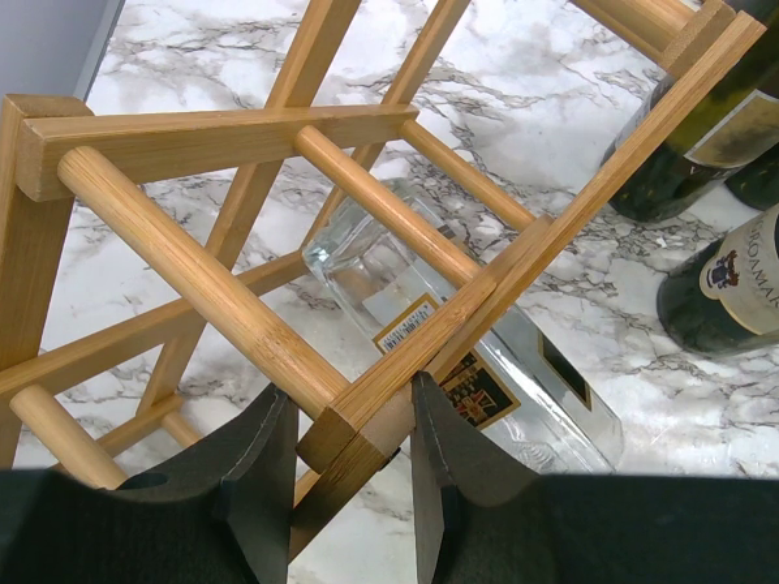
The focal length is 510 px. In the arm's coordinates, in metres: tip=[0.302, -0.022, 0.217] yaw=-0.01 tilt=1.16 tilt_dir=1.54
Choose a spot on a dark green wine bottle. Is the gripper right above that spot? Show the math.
Dark green wine bottle: pixel (761, 185)
Where the gripper would land: (356, 384)
Offset right in the image ≈ 0.297 m
Offset up in the image ≈ 0.175 m
Image right, in the arm's axes = (cos(yaw), sin(yaw)) = (cos(-0.01), sin(-0.01)) = (1.000, -0.010)
Image up, in the arm's axes = (-sin(yaw), cos(yaw)) = (0.010, 1.000)
Move = offset right × image right + offset up × image up = 0.297 × (1.000, -0.010) + 0.175 × (0.010, 1.000) = (0.299, 0.172) m
Target = tip + move = (0.302, -0.022) + (0.299, 0.172) = (0.601, 0.150) m
Length of the move = √(0.299² + 0.172²) = 0.345 m
Lined up (within 0.02 m)? 0.345 ≥ 0.02, so no
